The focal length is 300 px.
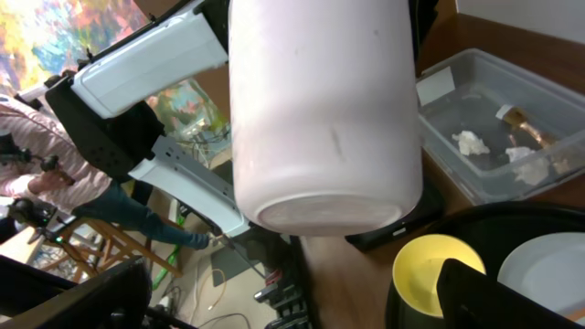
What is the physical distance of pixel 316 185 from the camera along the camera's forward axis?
0.07m

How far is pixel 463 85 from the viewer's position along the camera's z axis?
0.68 metres

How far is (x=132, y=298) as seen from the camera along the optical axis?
0.280 feet

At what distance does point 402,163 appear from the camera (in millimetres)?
79

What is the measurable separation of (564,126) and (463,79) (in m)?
0.24

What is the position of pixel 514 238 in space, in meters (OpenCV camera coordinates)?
(0.337, 0.113, 0.441)

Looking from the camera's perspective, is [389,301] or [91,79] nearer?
[91,79]

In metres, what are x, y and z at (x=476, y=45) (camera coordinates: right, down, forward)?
(0.509, -0.325, 0.801)

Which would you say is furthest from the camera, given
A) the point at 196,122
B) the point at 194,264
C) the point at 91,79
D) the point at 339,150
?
the point at 196,122

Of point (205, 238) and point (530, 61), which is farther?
point (205, 238)

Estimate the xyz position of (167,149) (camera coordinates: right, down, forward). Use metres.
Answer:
(-0.173, -0.021, 0.419)

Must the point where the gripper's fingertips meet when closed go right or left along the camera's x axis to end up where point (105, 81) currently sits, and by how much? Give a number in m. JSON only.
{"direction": "left", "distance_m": 0.195}

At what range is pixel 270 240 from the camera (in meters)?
0.53

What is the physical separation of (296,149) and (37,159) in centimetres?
163.5

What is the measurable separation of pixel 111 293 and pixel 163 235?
208.7 centimetres

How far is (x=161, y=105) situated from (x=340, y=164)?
2.69m

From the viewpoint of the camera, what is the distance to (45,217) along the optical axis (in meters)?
1.34

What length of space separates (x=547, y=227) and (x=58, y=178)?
5.560 feet

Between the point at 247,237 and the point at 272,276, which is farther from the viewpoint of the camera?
the point at 272,276

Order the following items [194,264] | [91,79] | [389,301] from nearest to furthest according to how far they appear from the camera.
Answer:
[91,79], [389,301], [194,264]

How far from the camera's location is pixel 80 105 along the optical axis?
0.32 metres

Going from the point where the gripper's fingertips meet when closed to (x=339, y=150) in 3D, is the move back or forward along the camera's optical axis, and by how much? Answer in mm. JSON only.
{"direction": "back", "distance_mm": 22}

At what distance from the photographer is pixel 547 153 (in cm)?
41.0

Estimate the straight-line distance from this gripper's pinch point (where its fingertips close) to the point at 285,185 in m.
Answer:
0.04

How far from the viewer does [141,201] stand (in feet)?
6.72

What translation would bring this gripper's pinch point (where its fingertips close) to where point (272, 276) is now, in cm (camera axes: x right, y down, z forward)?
(-3.3, 18.2, 47.6)

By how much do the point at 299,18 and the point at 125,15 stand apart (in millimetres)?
2513
